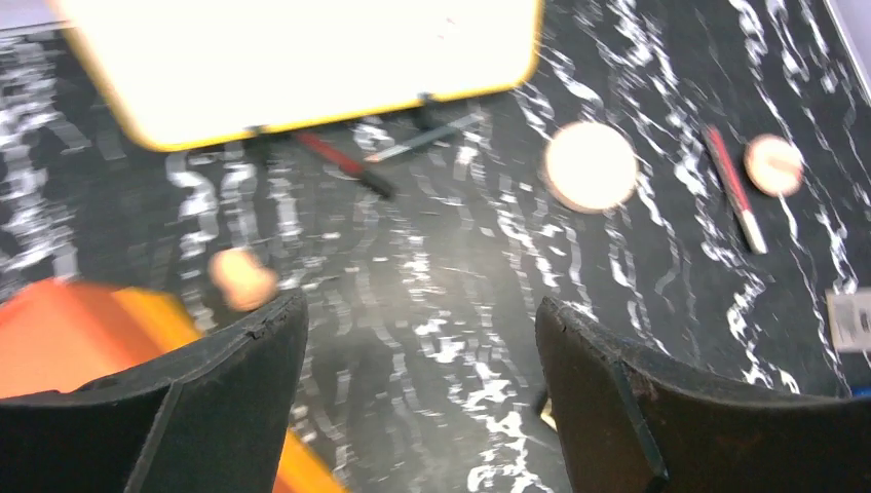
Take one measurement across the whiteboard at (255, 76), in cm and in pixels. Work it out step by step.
True size ≈ 40.5 cm
Edges: (90, 76), (528, 76)
Size in pixels = 528 - 90 = 438 px
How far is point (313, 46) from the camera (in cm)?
35.1
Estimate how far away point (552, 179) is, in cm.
42.1
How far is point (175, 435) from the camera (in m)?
0.07
